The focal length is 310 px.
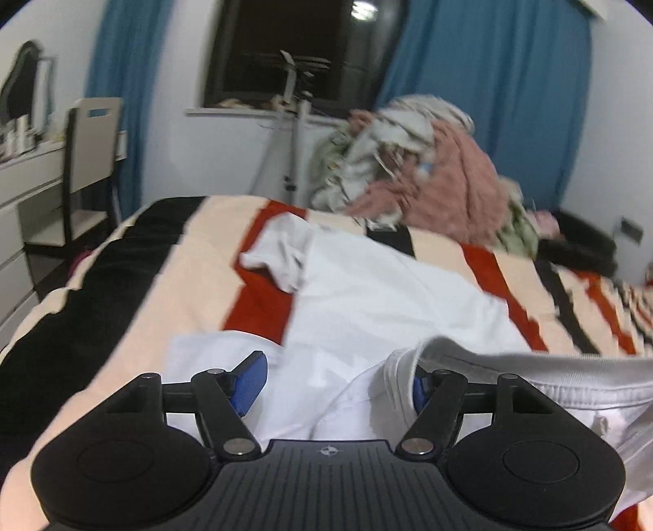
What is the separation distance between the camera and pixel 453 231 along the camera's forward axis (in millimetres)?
1025

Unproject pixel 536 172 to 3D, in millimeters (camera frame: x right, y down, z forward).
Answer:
(1330, -716, 1524)

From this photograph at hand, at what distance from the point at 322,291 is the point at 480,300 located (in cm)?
22.7

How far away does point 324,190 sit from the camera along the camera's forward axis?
4.144 ft

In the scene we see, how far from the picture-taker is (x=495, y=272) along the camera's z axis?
0.528 m

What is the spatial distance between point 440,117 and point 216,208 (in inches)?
41.32

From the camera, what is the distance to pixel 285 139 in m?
1.329

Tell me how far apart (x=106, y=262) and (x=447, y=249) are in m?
0.559

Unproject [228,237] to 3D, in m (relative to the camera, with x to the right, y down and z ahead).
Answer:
(-0.146, -0.068, 0.419)

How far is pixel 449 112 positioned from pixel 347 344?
125.1cm

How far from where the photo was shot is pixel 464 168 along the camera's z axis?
3.306 ft

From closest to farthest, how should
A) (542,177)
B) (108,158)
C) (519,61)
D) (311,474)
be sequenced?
1. (311,474)
2. (108,158)
3. (519,61)
4. (542,177)

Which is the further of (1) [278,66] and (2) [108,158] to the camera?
(1) [278,66]

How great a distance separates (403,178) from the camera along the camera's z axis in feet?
3.641

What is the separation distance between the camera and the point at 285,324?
0.299 meters

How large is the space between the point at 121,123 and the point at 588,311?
6.832ft

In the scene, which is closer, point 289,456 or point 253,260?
point 289,456

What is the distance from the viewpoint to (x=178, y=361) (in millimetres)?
228

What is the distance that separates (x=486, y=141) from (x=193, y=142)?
166.9 centimetres

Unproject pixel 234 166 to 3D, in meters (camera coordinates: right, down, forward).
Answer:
(-0.514, -0.637, 1.492)

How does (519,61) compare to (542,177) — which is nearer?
(519,61)

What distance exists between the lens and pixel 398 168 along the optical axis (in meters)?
1.090

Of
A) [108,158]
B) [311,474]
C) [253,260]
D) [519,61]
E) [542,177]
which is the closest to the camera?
[311,474]
